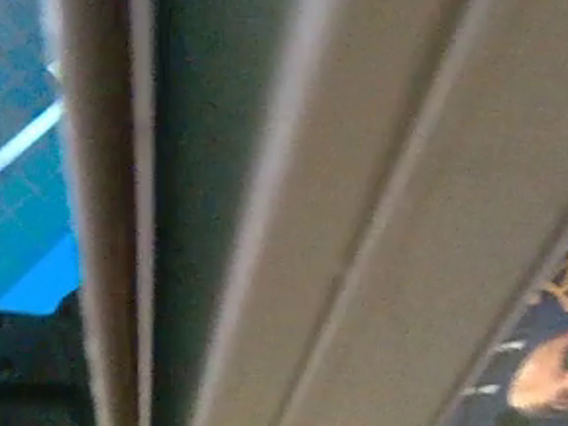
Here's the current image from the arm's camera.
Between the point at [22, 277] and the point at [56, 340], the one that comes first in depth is the point at [56, 340].
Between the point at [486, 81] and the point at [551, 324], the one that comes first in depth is the point at [486, 81].
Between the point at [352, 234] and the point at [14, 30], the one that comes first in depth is the point at [352, 234].
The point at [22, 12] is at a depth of 32.7 inches.
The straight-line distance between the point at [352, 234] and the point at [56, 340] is 6.8 inches.
